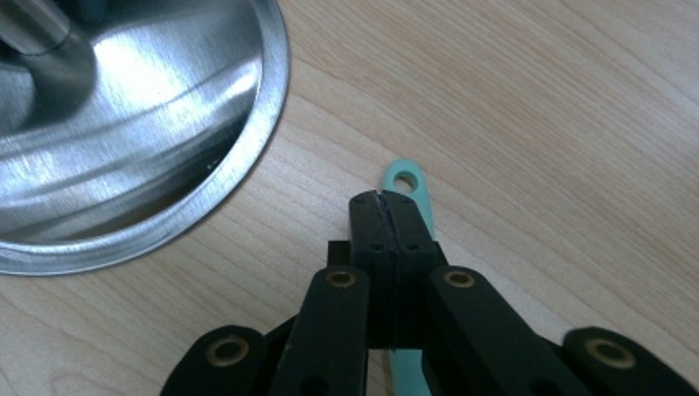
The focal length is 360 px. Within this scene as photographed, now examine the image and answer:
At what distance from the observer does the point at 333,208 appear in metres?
0.121

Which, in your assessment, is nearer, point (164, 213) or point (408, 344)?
point (408, 344)

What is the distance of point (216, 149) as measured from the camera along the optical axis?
0.123 meters

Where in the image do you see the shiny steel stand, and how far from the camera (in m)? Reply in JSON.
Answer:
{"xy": [124, 141], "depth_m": 0.122}

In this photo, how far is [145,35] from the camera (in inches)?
5.16

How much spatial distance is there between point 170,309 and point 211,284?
14 mm

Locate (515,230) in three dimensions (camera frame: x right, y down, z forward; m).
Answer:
(0.057, 0.011, 0.122)

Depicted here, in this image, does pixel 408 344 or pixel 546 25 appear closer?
pixel 408 344

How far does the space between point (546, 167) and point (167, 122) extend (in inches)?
5.33

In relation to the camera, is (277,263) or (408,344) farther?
(277,263)

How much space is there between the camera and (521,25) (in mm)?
141

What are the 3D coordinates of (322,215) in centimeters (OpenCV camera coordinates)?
(-0.9, 0.5, 12.0)

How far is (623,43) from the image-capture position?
0.463ft

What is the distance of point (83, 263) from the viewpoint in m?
0.112

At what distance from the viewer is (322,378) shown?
0.158ft

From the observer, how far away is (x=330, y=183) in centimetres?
12.3

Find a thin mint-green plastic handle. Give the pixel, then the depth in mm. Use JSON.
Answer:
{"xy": [404, 179], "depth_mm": 126}

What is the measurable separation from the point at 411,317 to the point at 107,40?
14.1cm

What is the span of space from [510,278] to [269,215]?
3.25 inches
